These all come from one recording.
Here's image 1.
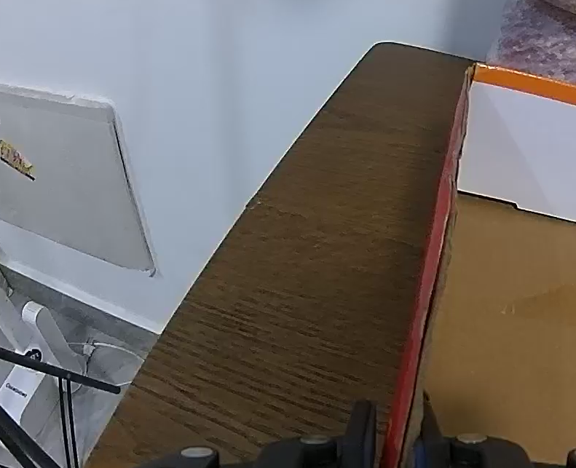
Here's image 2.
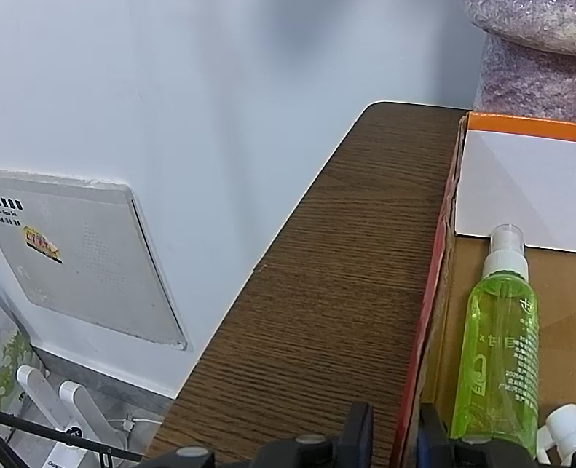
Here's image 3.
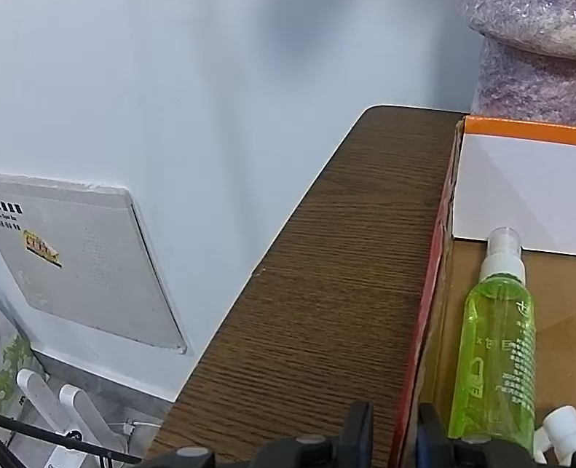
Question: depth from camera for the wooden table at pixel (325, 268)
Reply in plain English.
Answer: That's 297 millimeters.

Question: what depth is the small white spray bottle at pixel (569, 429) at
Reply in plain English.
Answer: 174 millimeters.

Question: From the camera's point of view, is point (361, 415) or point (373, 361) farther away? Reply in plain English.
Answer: Farther: point (373, 361)

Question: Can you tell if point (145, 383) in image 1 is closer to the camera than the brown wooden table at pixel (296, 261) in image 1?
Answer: yes

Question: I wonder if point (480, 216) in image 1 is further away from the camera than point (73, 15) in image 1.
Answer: no

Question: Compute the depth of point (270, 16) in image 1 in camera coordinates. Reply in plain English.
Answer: 492 millimeters.

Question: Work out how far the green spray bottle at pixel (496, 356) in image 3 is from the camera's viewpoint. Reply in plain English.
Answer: Roughly 194 millimeters.

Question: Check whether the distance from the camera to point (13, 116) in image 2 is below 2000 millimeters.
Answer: yes

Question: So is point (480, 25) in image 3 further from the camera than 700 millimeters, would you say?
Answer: no

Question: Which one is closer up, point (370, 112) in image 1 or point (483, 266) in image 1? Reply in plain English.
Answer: I'd say point (483, 266) in image 1.

